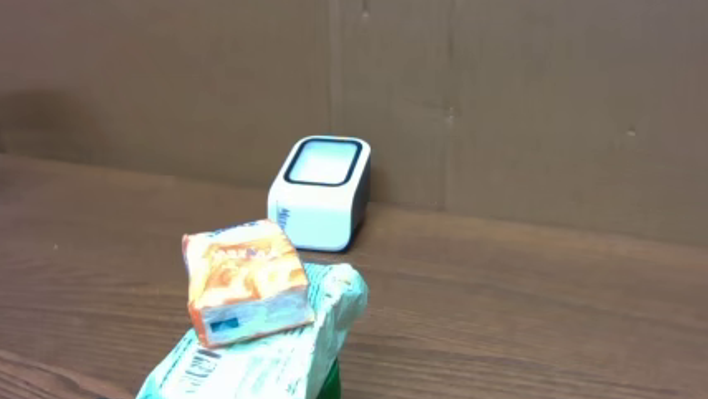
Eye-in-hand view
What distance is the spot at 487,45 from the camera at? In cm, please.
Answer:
About 57 cm from the camera.
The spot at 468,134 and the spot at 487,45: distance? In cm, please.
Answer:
Estimated: 10 cm.
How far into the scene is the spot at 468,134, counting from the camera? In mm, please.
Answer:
It's roughly 609 mm from the lens.
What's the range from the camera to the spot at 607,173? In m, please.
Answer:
Around 0.56 m.
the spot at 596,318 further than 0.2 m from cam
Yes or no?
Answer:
yes
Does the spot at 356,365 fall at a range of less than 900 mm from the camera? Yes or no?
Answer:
yes
